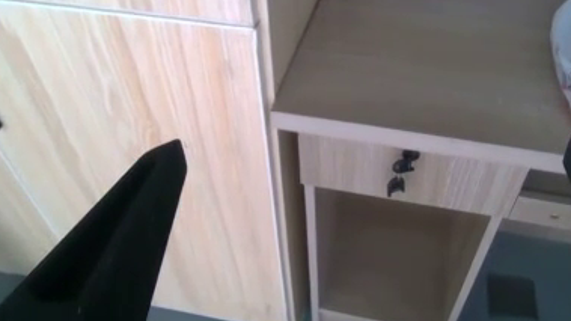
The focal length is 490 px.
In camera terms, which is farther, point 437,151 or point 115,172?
point 115,172

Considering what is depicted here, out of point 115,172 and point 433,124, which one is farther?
point 115,172

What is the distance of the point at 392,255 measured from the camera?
1.000 m

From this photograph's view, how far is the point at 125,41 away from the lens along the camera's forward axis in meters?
0.542

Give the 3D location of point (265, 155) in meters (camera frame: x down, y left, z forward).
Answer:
(-0.004, 0.023, 0.616)

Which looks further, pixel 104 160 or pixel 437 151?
pixel 104 160

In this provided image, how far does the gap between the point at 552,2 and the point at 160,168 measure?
28.89 inches

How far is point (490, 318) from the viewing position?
39.14 inches

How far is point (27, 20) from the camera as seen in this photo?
55.6 centimetres

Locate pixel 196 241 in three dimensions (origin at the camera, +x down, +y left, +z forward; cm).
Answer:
(13.0, 13.8, 79.3)

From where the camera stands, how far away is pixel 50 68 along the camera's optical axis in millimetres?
599

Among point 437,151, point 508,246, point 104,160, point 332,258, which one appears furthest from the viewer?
point 508,246

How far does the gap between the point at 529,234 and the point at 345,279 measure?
475mm

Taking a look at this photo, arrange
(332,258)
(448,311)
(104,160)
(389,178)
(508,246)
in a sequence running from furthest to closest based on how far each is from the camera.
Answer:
(508,246)
(332,258)
(448,311)
(104,160)
(389,178)

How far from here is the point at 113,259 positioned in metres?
0.093

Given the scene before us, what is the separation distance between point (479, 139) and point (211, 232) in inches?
16.77

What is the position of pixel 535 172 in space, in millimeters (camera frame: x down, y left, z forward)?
(15, -300, 569)

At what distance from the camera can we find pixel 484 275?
1052 millimetres

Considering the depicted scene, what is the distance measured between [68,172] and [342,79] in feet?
1.385

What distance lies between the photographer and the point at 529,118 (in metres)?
0.538

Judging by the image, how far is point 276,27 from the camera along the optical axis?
20.95 inches

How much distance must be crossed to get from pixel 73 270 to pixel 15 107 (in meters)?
0.655

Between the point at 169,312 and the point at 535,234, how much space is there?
0.842m
